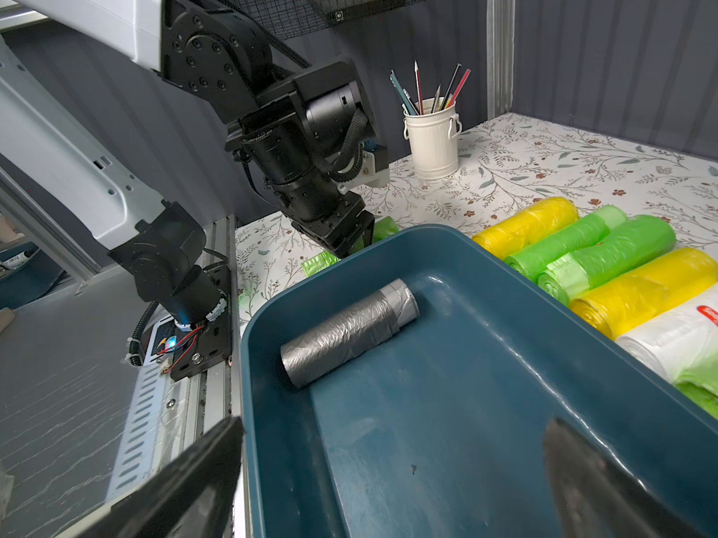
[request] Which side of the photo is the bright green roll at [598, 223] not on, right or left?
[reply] Left.
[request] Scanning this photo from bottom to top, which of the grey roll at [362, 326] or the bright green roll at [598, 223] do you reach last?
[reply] The bright green roll.
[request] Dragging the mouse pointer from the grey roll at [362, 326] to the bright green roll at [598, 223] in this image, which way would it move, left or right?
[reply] Right.
